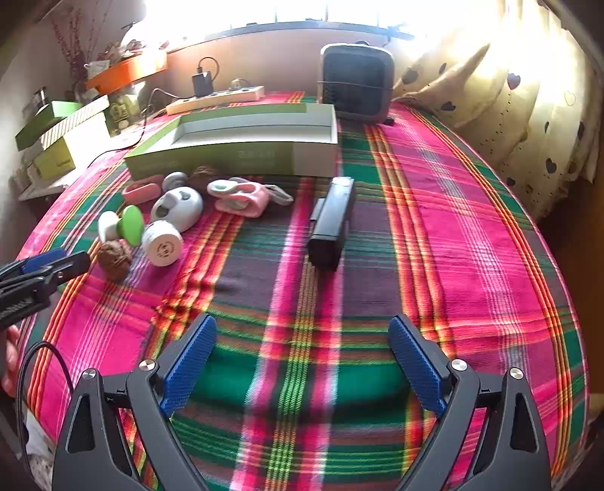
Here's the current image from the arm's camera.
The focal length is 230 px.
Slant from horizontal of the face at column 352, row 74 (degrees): 84
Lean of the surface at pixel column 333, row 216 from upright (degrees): 83
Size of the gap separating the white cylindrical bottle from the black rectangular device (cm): 8.3
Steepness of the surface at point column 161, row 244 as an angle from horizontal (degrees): 87
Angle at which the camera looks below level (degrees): 48
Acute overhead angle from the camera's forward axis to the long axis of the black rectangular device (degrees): 17
